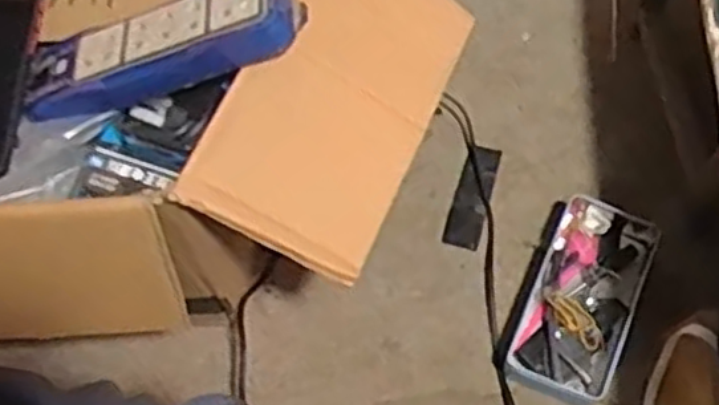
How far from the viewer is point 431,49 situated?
25.30 inches

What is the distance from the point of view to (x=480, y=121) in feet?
2.929

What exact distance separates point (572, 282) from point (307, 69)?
359mm

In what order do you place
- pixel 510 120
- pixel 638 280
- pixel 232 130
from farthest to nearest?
pixel 510 120
pixel 638 280
pixel 232 130

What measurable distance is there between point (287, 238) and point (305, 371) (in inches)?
10.24

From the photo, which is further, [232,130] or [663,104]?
[663,104]

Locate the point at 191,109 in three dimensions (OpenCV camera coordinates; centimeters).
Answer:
(-11.7, -6.6, 64.2)

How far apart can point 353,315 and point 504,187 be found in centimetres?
20.0

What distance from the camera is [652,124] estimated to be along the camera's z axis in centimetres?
86.1

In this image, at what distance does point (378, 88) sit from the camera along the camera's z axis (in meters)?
0.626

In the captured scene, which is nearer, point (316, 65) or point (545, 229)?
point (316, 65)

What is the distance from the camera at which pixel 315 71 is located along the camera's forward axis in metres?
0.607

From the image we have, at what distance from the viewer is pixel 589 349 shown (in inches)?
31.15

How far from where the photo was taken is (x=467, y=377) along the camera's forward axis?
2.632 feet

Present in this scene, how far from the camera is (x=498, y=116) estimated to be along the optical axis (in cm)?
89.6

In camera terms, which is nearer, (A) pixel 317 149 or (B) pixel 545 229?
(A) pixel 317 149

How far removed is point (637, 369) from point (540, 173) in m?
0.223

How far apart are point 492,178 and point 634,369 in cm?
23.7

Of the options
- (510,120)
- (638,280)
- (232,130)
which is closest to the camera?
(232,130)

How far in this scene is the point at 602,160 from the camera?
0.879 m

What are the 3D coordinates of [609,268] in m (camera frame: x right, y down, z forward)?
(0.244, 0.065, 0.817)

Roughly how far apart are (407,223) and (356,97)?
0.265 meters

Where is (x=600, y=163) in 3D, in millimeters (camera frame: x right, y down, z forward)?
(251, -41, 879)
